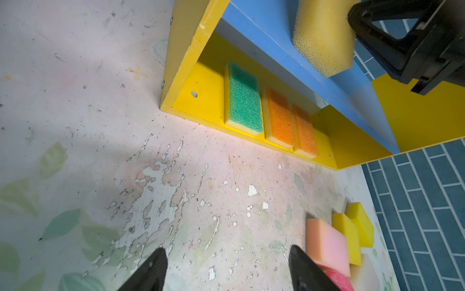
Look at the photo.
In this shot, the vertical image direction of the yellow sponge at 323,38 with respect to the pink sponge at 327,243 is up.
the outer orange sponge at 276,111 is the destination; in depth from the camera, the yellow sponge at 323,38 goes farther
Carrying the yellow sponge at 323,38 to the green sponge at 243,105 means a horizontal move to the left in the frame.
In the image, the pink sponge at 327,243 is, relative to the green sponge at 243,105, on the right.
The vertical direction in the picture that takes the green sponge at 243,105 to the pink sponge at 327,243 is down.
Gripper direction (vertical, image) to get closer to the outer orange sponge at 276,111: up.
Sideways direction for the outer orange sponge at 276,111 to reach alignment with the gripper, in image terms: left.
